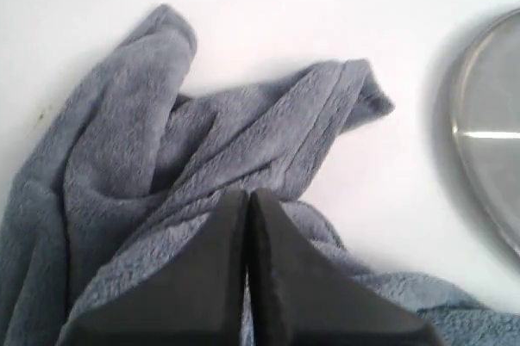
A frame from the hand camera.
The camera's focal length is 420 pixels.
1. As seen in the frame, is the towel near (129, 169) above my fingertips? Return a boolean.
True.
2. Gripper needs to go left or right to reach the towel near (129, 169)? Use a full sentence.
The lateral correction needed for the towel near (129, 169) is to the left.
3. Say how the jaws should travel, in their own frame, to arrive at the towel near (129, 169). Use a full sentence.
The fingertips will meet the towel near (129, 169) after a gripper-frame move of 7.8 centimeters left, 5.9 centimeters down and 16.2 centimeters forward.
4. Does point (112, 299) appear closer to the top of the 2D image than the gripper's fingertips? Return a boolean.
False.
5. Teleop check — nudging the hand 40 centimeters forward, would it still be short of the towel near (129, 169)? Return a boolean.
false
